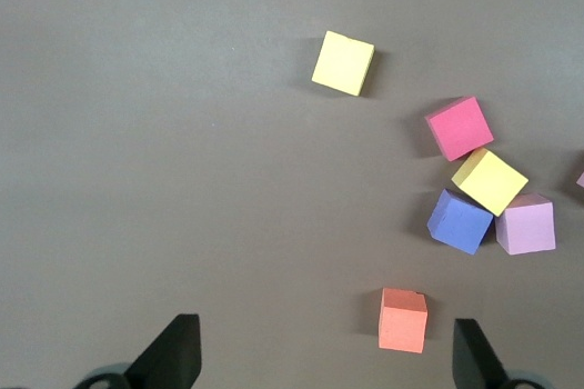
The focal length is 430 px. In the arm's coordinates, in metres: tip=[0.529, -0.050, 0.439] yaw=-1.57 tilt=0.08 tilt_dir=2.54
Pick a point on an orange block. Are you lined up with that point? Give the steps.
Orange block: at (403, 307)
Going straight down, the gripper lands at: (362, 172)
Offset right in the picture ~ 0.054 m
Offset up in the picture ~ -0.180 m
Picture right, in the arm's axes = (cos(yaw), sin(yaw)) = (cos(-1.57), sin(-1.57)) = (0.001, -1.000)
Picture up, in the arm's axes = (-sin(yaw), cos(yaw)) = (1.000, 0.001)
Move = offset right * picture right + offset up * picture up = 0.054 * (0.001, -1.000) + (-0.180) * (1.000, 0.001) = (-0.180, -0.054) m
Target = tip + move = (0.529, -0.050) + (-0.180, -0.054) = (0.349, -0.104) m
Length of the move = sqrt((-0.180)**2 + (-0.054)**2) = 0.188 m
Lined up (within 0.02 m)? 0.188 >= 0.02, so no
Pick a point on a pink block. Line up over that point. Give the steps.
Pink block: at (457, 126)
Going straight down, the gripper lands at: (362, 172)
Offset right in the picture ~ 0.120 m
Offset up in the picture ~ 0.065 m
Picture right, in the arm's axes = (cos(yaw), sin(yaw)) = (cos(-1.57), sin(-1.57)) = (0.001, -1.000)
Picture up, in the arm's axes = (-sin(yaw), cos(yaw)) = (1.000, 0.001)
Move = offset right * picture right + offset up * picture up = 0.120 * (0.001, -1.000) + 0.065 * (1.000, 0.001) = (0.065, -0.120) m
Target = tip + move = (0.529, -0.050) + (0.065, -0.120) = (0.594, -0.170) m
Length of the move = sqrt(0.065**2 + (-0.120)**2) = 0.136 m
Lined up before moving (within 0.02 m)? 0.136 >= 0.02, so no
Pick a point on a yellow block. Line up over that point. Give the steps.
Yellow block: at (344, 57)
Going straight down, the gripper lands at: (362, 172)
Offset right in the picture ~ -0.017 m
Offset up in the picture ~ 0.150 m
Picture right, in the arm's axes = (cos(yaw), sin(yaw)) = (cos(-1.57), sin(-1.57)) = (0.001, -1.000)
Picture up, in the arm's axes = (-sin(yaw), cos(yaw)) = (1.000, 0.001)
Move = offset right * picture right + offset up * picture up = -0.017 * (0.001, -1.000) + 0.150 * (1.000, 0.001) = (0.150, 0.017) m
Target = tip + move = (0.529, -0.050) + (0.150, 0.017) = (0.679, -0.033) m
Length of the move = sqrt(0.150**2 + 0.017**2) = 0.151 m
Lined up before moving (within 0.02 m)? 0.151 >= 0.02, so no
